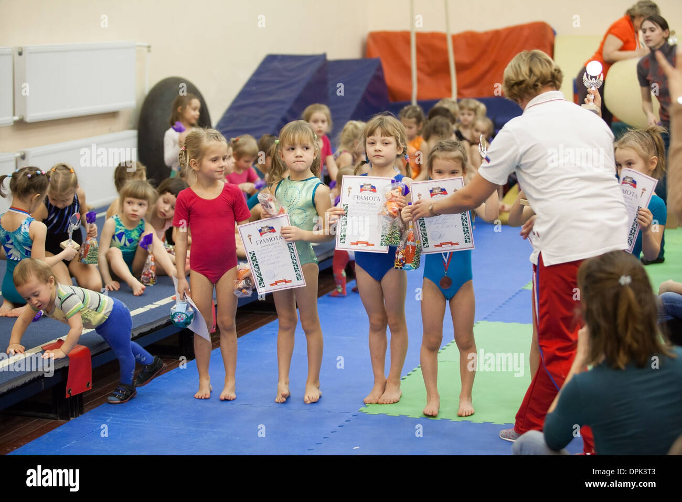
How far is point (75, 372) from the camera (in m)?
4.102
